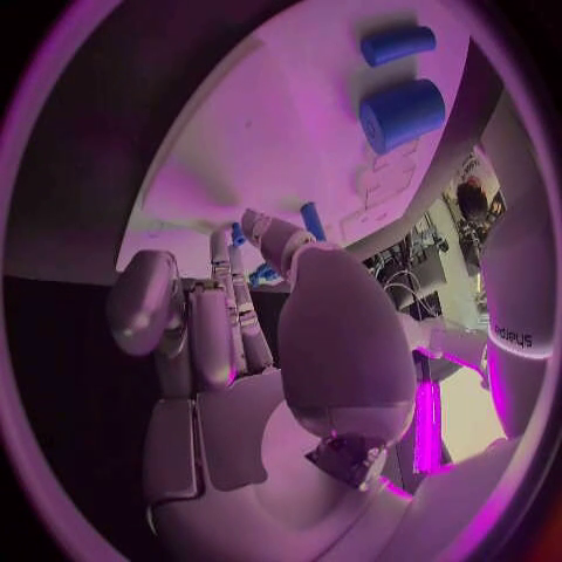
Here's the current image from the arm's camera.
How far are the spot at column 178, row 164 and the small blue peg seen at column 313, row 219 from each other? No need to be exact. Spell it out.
eleven centimetres

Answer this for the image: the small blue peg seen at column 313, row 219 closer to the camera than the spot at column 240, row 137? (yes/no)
no

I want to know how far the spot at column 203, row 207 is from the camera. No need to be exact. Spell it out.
eleven centimetres

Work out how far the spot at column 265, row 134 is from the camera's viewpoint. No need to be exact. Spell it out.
eight centimetres

